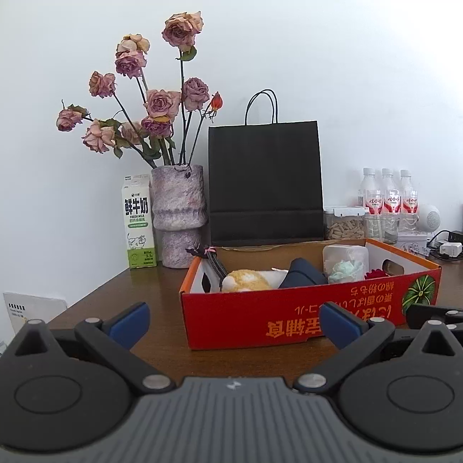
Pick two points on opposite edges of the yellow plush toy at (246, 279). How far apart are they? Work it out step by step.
Physical size: about 5.9 cm
Edge pixels: (222, 281), (266, 279)
Apparent size = sqrt((266 - 222)^2 + (281 - 279)^2) = 44 px
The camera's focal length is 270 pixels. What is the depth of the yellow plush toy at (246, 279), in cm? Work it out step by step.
Depth = focal length * physical size / apparent size = 270 * 5.9 / 44 = 36.2 cm
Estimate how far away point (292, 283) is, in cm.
31.3
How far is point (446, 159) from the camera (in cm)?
61.7
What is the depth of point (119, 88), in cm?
65.9
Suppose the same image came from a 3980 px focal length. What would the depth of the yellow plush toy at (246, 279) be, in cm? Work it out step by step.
Depth = focal length * physical size / apparent size = 3980 * 5.9 / 44 = 533.7 cm
